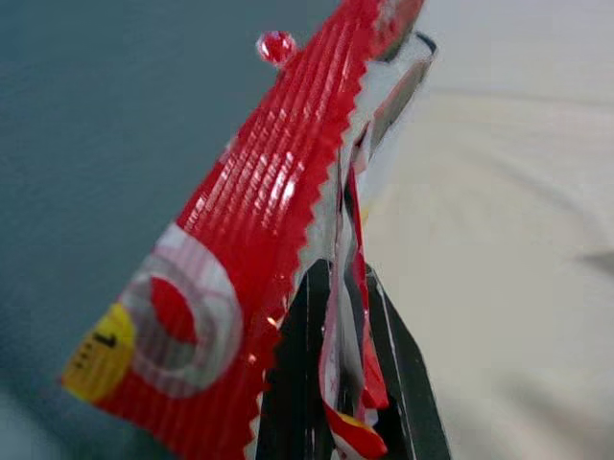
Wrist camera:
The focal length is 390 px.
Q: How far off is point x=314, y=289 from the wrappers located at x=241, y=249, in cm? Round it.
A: Measured in 3D, the distance from the wrappers located at x=241, y=249 to point x=314, y=289 is 3cm.
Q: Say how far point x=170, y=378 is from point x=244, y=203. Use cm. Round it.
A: The segment joining point x=170, y=378 and point x=244, y=203 has a length of 5cm.
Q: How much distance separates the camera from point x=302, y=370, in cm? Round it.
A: The z-distance from the camera to point x=302, y=370 is 7cm.
